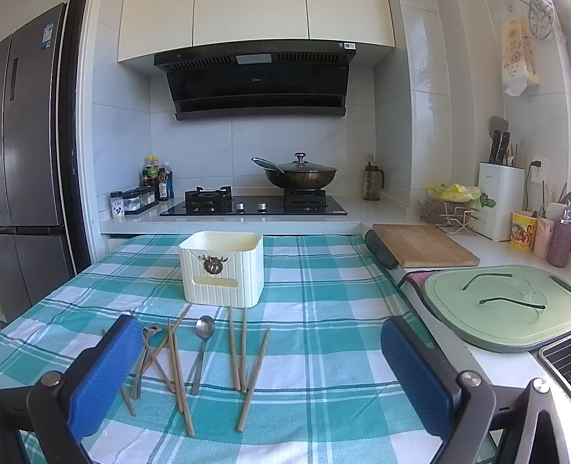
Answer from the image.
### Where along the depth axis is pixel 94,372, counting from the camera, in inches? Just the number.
2.7

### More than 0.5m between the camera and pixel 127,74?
Yes

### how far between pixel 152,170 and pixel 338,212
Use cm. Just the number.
96.6

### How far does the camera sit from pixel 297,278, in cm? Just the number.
70.9

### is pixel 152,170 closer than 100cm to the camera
No

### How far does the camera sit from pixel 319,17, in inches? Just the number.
38.4

